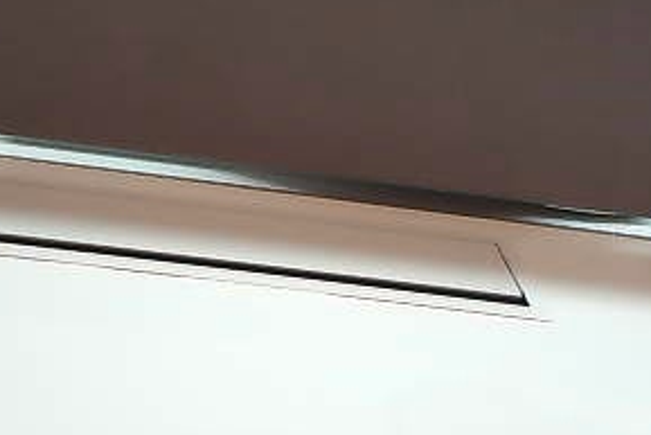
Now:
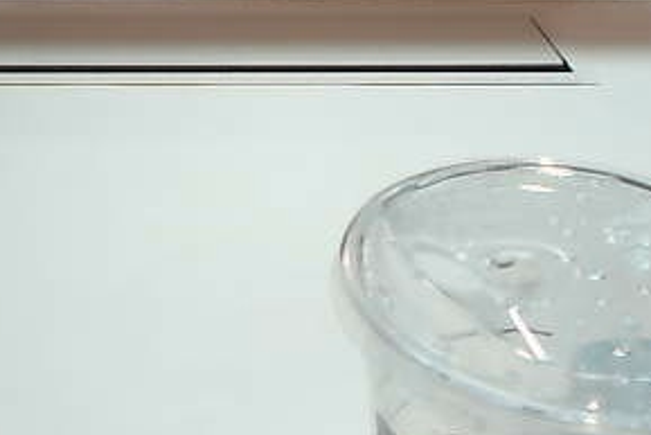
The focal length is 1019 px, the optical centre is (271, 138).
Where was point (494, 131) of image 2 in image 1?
[453, 361]
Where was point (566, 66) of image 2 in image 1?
[524, 299]
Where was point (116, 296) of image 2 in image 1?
out of view
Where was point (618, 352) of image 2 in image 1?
out of view
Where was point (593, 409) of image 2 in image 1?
out of view
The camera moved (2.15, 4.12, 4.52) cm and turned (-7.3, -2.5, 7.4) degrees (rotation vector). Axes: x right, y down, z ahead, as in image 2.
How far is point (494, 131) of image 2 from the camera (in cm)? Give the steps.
Same point in image 1: (453, 361)
Lens distortion: small
With the camera's turn undone = (453, 361) rotated by (7.3, 2.5, -7.4) degrees = (514, 202)
Disparity in y = 202 - 131 = 71 px
Pixels from centre = 202 - 138 = 64 px
Depth = (focal length × move down - pixels from centre × move ahead) / disparity = (1019 × 4.12 - 64 × 4.52) / 71 = (4198.28 - 289.28) / 71 = 3909 / 71 = 55.1 cm
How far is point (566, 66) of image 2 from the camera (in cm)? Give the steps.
Same point in image 1: (524, 299)
Lens distortion: small
With the camera's turn undone = (524, 299) rotated by (7.3, 2.5, -7.4) degrees = (579, 133)
Disparity in y = 133 - 66 = 67 px
Pixels from centre = 133 - 138 = -5 px
Depth = (focal length × move down - pixels from centre × move ahead) / disparity = (1019 × 4.12 - (-5) × 4.52) / 67 = (4198.28 - (-22.6)) / 67 = 4220.88 / 67 = 63.0 cm
